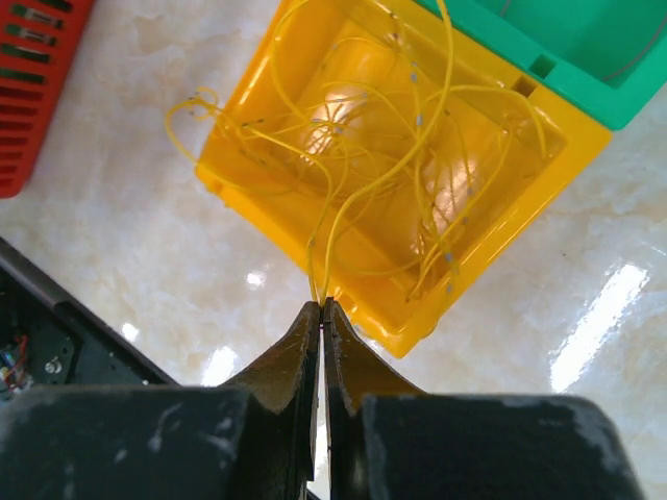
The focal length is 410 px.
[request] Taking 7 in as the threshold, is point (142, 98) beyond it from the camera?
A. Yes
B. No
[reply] A.
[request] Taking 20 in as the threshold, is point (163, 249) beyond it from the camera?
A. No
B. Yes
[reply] A.
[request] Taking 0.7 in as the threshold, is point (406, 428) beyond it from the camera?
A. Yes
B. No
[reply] A.
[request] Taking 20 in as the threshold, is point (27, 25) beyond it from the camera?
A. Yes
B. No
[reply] B.
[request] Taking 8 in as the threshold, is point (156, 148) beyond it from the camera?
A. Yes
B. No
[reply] A.
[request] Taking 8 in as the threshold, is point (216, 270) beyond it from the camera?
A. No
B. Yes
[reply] B.
